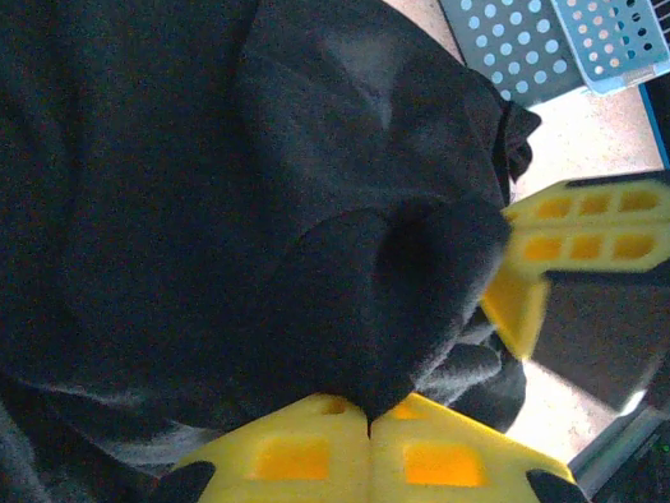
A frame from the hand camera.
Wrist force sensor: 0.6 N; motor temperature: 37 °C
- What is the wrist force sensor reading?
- The wrist force sensor reads 0.6 N.
- Tell me the distance from the camera to the shirt at (146, 156). Measure in mm. Reply in plain English.
- The depth is 183mm.
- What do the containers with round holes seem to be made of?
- They seem to be made of plastic.
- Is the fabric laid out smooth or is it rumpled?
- The fabric is rumpled, with loose folds and creases.
- Is the tray at (516, 3) further back in the scene than the spot at pixel (656, 54)?
- no
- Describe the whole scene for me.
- A large piece of dark cloth fills most of the view, lying on a pale surface. Yellow gripper fingers are at the bottom edge, and another yellow gripper-like part reaches in from the right. Bluish containers with round holes sit in the top right corner.
